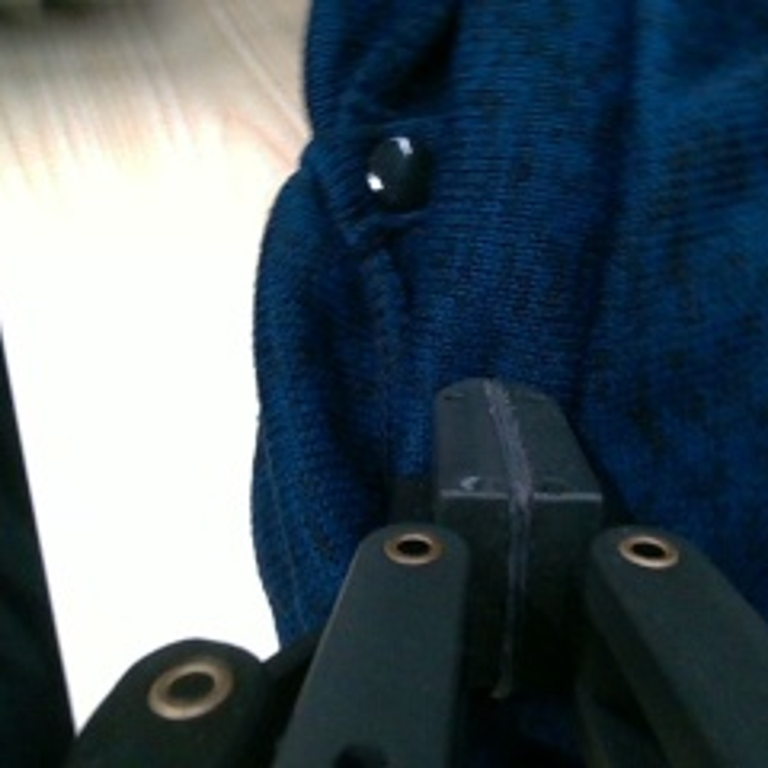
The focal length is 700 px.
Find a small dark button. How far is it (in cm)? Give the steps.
Position in the image: (395, 171)
Edge pixels: (366, 176), (430, 176)
Span in pixels = 430 - 366 = 64 px
Physical span ≈ 1.3 cm
Depth = focal length * physical span / span in pixels = 700 * 1.3 / 64 = 14.2 cm
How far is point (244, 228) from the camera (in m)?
0.167
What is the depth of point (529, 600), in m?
0.078
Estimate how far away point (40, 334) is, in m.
0.159
